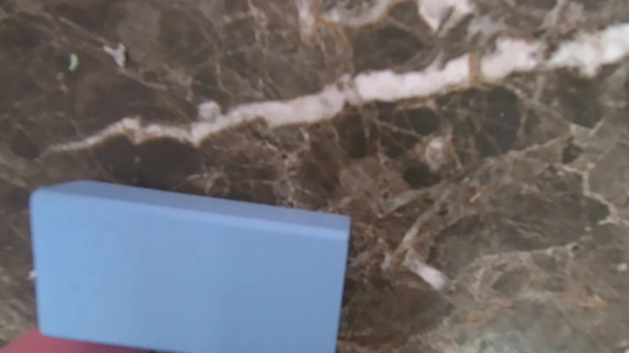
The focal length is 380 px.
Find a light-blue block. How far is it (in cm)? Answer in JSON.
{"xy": [170, 272], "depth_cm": 7.3}
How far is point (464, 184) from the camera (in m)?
0.083
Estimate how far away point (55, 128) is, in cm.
8.2
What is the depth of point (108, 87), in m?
0.080
